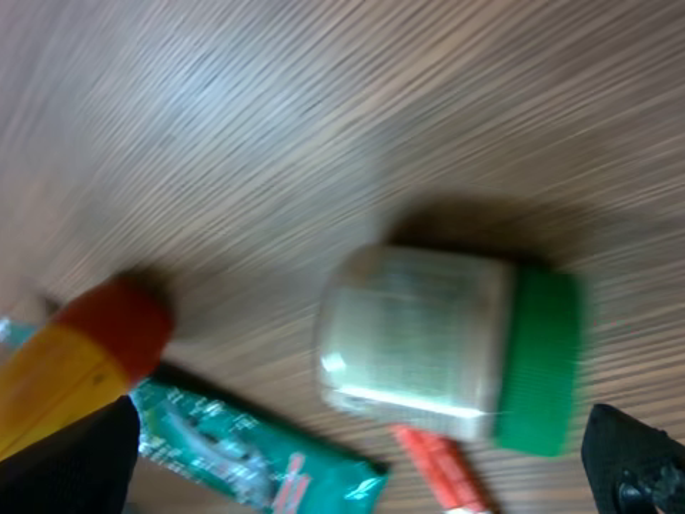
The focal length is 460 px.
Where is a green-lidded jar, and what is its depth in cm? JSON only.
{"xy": [448, 327], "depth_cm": 15.4}
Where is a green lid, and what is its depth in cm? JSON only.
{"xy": [544, 334], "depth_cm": 15.0}
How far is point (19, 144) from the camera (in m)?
0.247
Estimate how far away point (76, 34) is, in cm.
19.5
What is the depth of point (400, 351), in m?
0.157
